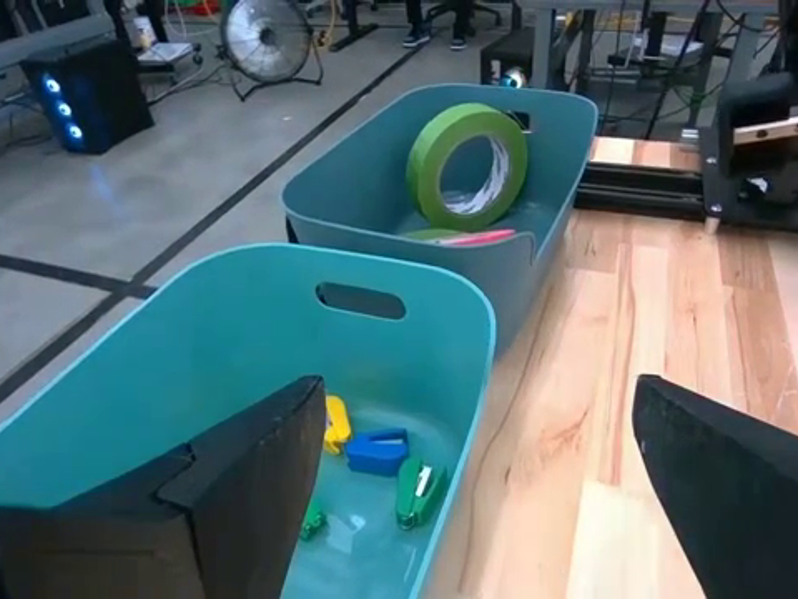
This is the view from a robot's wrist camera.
Query: The green tape roll at pixel (469, 122): how far in front of the fingers, along the direction the hand points? [metres] Tell me briefly.
Result: Estimated 0.399 m.
Query: Should the hand be moved left or right to match up with the grey-blue bin at pixel (348, 200)? Tell me briefly.
Result: The grey-blue bin at pixel (348, 200)? left.
Query: Robot, how far are your fingertips from the teal bin at pixel (236, 330)? [metres] Tell me briefly.
Result: About 0.269 m straight-line.
Query: Give me the range from the camera to the grey-blue bin at pixel (348, 200). [metres] Tell me briefly.
Result: Depth: 0.454 m.
Query: Please report the up or down distance, in the wrist camera image, between the gripper's pointing line and the green tape roll at pixel (469, 122). [metres] Tell me briefly.
Result: About 0.045 m up.
